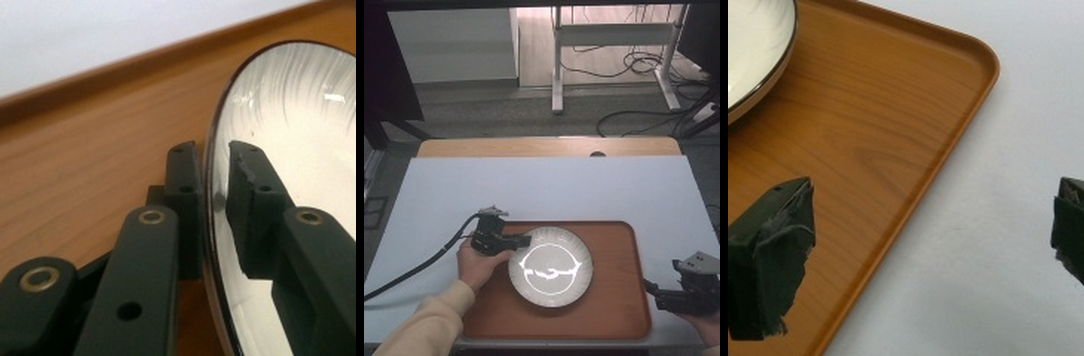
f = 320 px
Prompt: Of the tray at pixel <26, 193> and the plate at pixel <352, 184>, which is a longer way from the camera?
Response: plate

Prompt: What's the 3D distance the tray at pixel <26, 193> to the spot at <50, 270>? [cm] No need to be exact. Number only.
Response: 5

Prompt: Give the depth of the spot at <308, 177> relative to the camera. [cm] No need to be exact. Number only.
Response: 17

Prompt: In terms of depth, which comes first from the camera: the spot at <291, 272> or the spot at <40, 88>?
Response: spot at <291, 272>

